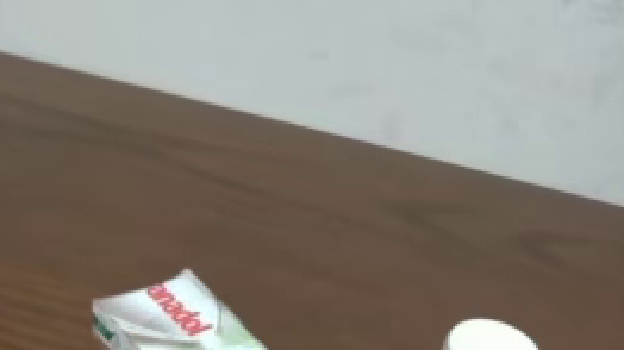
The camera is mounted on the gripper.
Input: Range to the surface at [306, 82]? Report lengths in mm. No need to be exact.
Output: ~614 millimetres.
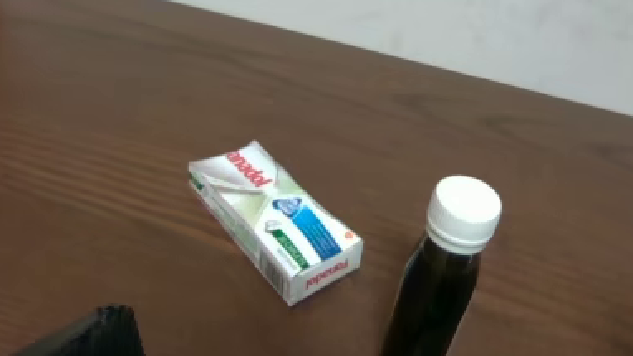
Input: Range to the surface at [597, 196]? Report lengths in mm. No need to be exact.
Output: ~431 millimetres.
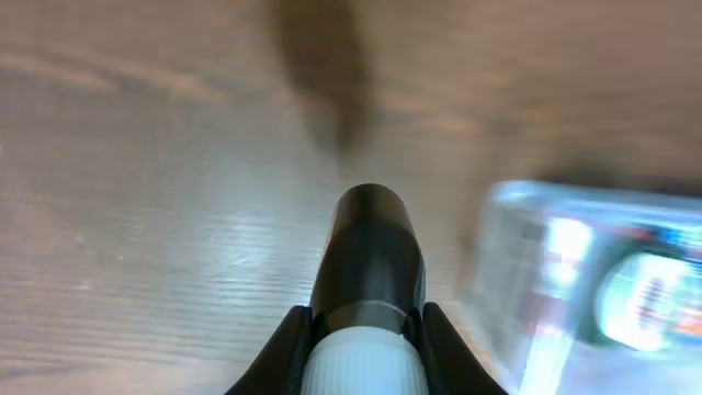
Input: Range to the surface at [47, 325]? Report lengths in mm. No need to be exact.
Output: ~225 millimetres.
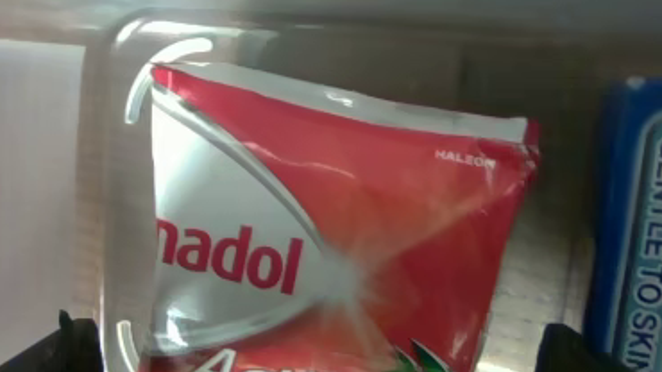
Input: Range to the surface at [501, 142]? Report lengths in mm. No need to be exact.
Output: ~87 millimetres.
